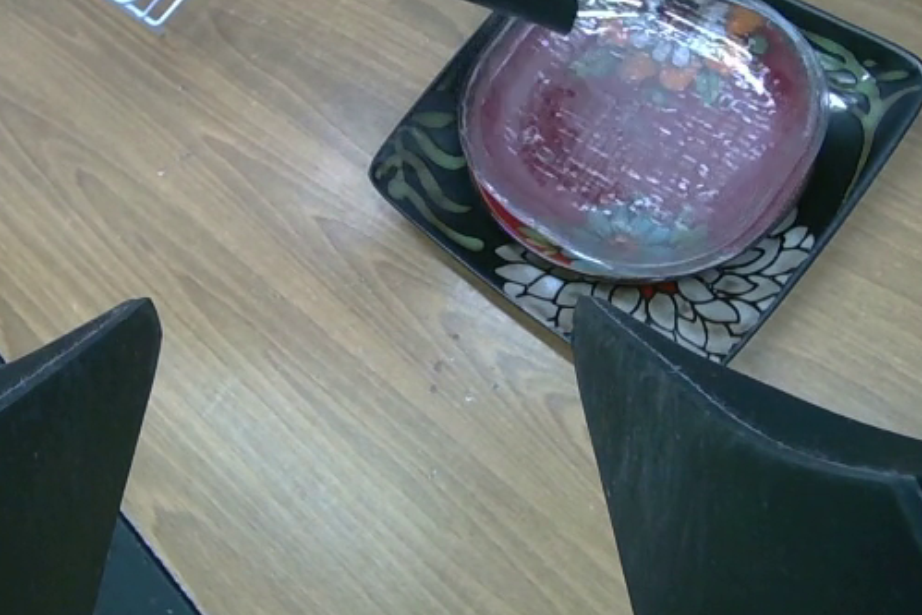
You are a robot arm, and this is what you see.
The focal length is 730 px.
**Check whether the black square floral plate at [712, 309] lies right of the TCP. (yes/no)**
yes

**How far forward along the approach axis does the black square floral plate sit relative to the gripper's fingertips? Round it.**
9 cm

